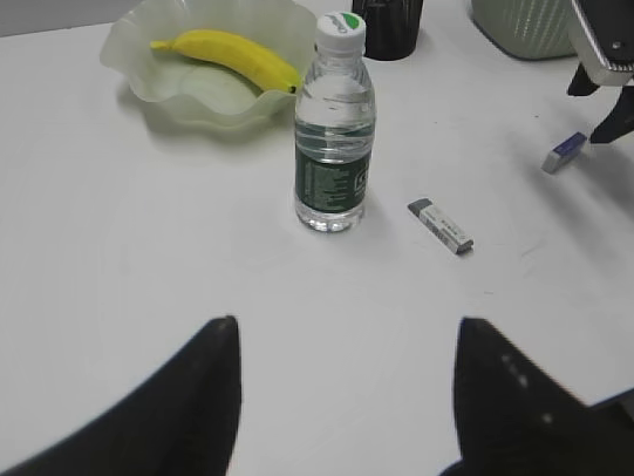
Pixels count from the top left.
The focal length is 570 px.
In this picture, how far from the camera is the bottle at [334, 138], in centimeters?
39 centimeters.
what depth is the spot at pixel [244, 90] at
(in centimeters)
58 centimeters.
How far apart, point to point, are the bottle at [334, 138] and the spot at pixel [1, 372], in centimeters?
26 centimeters.
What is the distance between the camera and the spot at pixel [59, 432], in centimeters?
36 centimeters.
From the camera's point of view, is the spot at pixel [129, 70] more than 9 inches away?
Yes.
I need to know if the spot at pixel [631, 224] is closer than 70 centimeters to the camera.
Yes.
